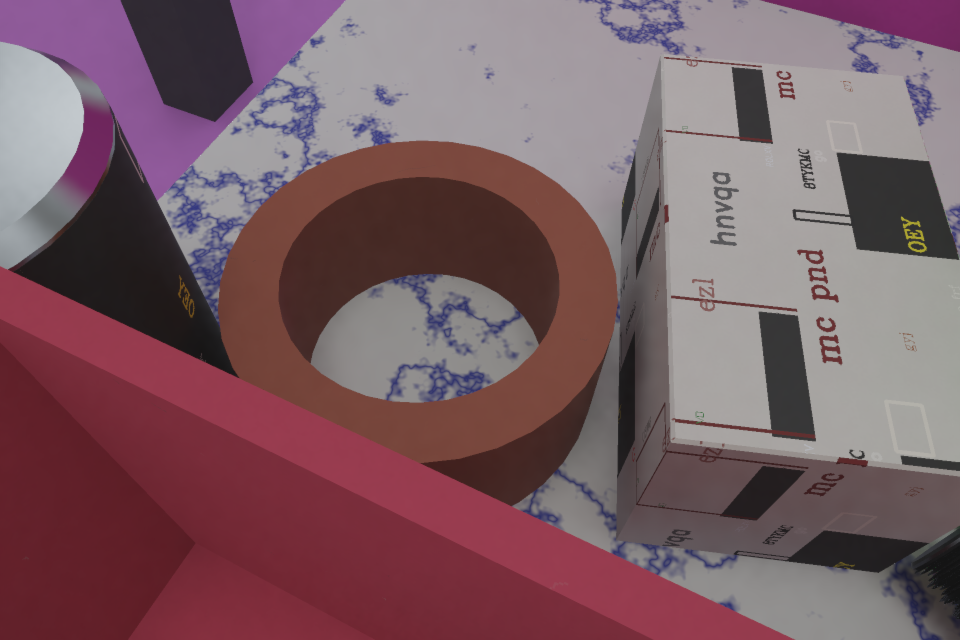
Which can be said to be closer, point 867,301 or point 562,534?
point 562,534

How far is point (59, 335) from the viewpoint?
105 mm

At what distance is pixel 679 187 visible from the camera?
0.195 meters

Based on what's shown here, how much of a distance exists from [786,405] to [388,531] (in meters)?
0.099

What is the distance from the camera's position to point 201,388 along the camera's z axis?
3.96 inches

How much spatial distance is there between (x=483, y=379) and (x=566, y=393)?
60mm

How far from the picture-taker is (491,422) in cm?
17.8

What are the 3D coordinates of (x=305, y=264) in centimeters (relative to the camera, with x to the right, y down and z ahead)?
(-5.2, -1.6, 22.0)

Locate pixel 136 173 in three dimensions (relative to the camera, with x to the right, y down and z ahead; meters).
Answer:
(-0.074, -0.031, 0.159)

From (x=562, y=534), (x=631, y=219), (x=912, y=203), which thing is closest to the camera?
(x=562, y=534)

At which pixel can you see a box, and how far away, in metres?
[786,320], 0.172 metres

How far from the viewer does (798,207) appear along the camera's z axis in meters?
0.192

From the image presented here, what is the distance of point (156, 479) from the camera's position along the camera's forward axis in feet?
0.501

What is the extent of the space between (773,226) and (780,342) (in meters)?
0.035

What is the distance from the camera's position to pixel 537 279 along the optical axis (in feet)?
0.750

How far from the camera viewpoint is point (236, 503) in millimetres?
134

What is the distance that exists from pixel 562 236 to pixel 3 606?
155 millimetres

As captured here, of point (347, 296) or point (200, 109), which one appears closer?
point (347, 296)
